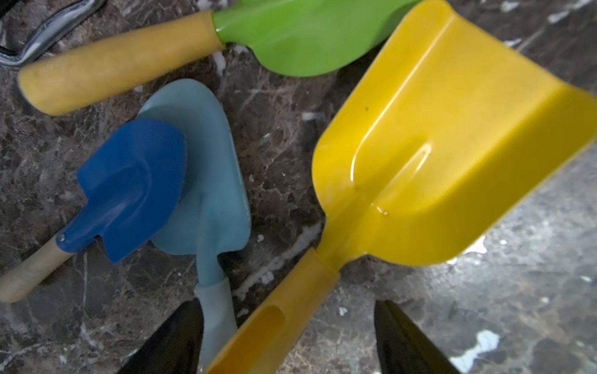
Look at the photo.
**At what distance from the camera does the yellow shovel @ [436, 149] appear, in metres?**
Its depth is about 0.102 m.

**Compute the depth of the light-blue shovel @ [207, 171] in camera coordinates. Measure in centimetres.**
Depth: 11.9 cm.

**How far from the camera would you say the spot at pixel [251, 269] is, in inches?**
It's roughly 5.4 in from the lens.

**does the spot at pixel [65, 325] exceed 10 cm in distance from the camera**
Yes

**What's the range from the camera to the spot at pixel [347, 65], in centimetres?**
Depth: 10.9 cm.

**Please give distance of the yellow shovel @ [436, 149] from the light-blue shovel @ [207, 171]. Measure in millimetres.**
Just about 103 mm.

